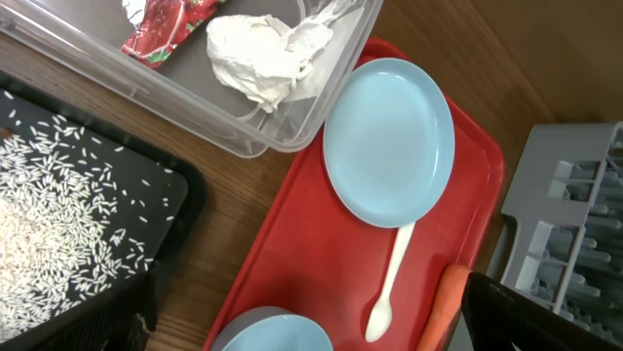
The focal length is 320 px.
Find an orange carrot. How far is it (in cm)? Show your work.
Location: (446, 303)
Edges: (433, 306), (455, 313)
Apparent size = sqrt((455 - 433)^2 + (313 - 306)^2) = 23 px
Physical size: about 2.7 cm
Distance = focal length * physical size / apparent size = 320 * 2.7 / 23 = 37.6 cm
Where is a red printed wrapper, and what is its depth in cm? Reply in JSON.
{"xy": [173, 16], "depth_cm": 24.6}
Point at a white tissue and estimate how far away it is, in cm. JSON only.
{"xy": [263, 52], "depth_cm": 24.1}
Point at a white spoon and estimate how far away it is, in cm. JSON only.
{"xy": [380, 321], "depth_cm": 36.7}
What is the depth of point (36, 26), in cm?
22.0
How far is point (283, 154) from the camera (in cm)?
31.1
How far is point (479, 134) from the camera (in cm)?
42.4
